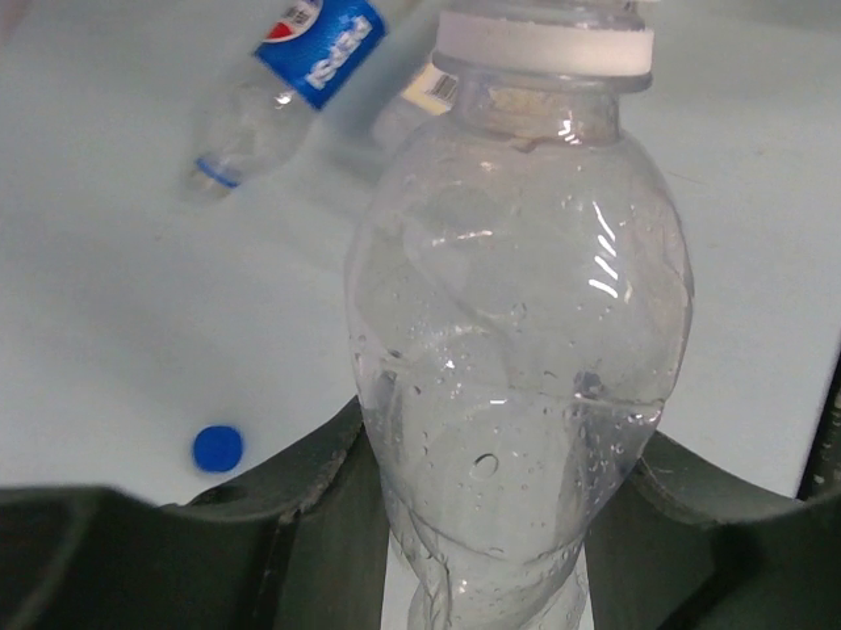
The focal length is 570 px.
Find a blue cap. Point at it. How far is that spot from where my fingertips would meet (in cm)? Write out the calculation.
Where the fingertips would meet: pixel (492, 383), depth ≈ 14.9 cm
Blue cap: pixel (217, 448), depth ≈ 36.2 cm
Ahead = object depth - fingertip depth = 36.2 - 14.9 = 21.3 cm
Right of the fingertips ≈ -18.1 cm
Down from the fingertips ≈ 6.7 cm
Distance = sqrt(ahead^2 + right^2 + down^2) = sqrt(21.3^2 + (-18.1)^2 + 6.7^2) = 28.7 cm
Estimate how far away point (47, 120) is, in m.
0.468
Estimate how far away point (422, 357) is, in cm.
8.1
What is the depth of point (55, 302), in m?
0.422
